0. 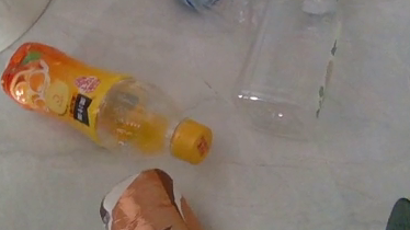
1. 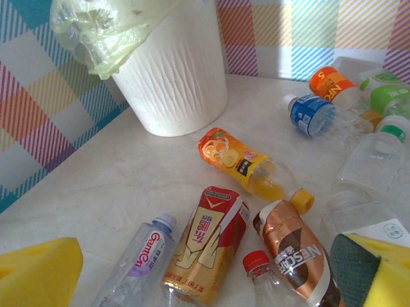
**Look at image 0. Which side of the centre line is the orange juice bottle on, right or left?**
left

